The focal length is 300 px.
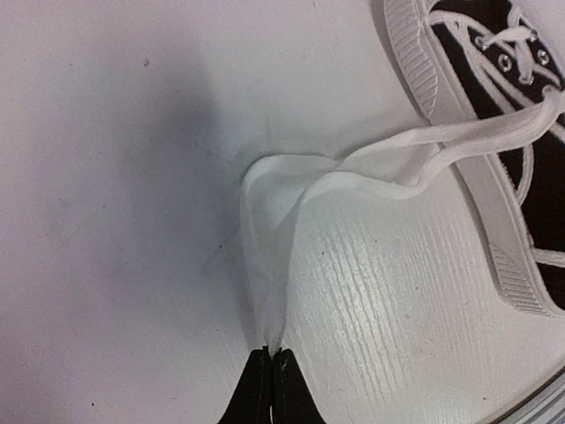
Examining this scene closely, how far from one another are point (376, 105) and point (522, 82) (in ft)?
0.27

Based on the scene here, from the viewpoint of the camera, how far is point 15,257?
15.6cm

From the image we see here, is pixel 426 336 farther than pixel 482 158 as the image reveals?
Yes

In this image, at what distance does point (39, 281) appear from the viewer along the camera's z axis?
0.511ft

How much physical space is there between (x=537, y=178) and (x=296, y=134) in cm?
12.7

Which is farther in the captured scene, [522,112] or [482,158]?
[482,158]

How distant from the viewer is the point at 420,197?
156 millimetres

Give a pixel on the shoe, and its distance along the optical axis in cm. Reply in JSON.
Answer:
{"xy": [494, 97], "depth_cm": 11.1}

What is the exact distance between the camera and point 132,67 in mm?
157

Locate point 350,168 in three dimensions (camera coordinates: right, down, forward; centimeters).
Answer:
(4.0, -2.0, 15.5)

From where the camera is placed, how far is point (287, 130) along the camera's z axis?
0.16 meters

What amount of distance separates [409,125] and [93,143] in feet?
0.61

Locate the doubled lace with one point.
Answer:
(265,256)

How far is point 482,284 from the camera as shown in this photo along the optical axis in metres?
0.15

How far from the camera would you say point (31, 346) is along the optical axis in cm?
15.6

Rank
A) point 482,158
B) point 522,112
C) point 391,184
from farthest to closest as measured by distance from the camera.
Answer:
point 391,184
point 482,158
point 522,112

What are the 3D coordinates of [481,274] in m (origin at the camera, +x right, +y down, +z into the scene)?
(0.130, 0.043, 0.155)

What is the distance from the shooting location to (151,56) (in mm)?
157

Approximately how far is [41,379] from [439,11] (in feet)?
1.16
